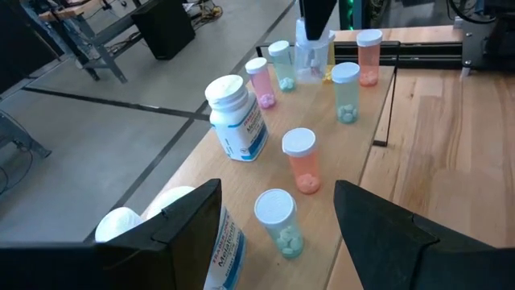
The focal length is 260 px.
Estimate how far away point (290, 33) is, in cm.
269.4
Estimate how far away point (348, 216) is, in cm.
9.2
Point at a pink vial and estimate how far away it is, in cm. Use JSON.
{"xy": [256, 67], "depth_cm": 30.7}
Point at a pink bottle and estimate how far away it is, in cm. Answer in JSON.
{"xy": [368, 39], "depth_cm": 28.2}
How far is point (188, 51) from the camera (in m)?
3.093
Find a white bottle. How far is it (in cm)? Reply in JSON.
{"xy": [236, 120], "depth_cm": 24.6}
